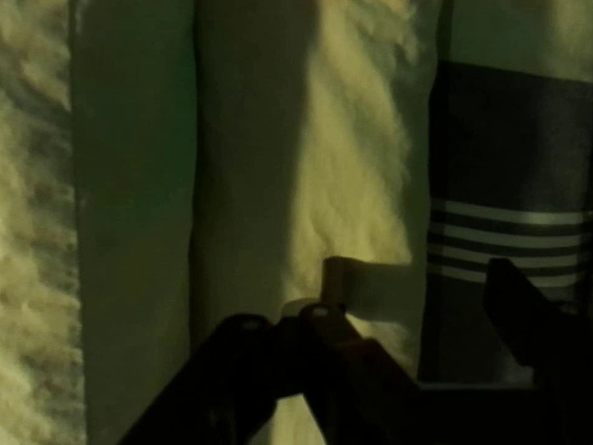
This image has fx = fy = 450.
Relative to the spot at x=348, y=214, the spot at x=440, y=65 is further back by 0.034 meters.
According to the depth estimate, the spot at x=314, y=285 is 0.166 meters from the camera.
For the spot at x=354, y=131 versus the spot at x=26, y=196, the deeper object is the spot at x=354, y=131.
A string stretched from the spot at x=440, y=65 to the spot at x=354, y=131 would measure 0.070 meters.
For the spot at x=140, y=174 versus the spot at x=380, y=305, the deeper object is the spot at x=380, y=305.
